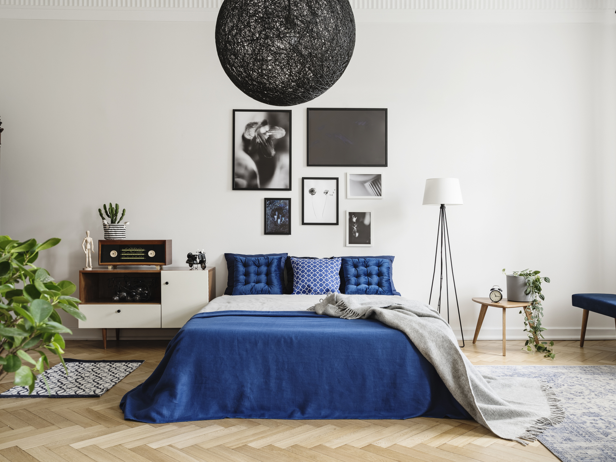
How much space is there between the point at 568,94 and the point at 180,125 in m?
4.11

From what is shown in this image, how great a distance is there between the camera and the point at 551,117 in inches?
175

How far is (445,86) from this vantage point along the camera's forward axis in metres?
4.43

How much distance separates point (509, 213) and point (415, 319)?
7.83 ft

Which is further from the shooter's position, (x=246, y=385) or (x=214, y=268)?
(x=214, y=268)

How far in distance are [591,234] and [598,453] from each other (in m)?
3.02

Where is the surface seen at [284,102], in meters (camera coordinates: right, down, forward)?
(-0.09, -0.47, 1.55)

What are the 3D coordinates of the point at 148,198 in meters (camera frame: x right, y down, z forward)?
(-1.67, -0.34, 4.37)

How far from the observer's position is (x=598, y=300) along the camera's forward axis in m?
3.76

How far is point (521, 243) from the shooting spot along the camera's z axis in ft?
14.5

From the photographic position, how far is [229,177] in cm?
438

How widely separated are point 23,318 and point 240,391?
190cm

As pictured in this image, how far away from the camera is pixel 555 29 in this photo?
14.5 ft

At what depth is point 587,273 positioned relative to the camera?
14.5ft

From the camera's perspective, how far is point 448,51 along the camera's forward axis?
443 cm

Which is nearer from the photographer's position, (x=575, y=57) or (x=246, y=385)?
(x=246, y=385)

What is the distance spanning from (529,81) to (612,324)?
270cm

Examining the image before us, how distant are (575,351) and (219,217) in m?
3.68

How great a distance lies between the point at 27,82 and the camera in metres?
4.36

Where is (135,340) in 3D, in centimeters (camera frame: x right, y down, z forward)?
(-179, 114, 435)
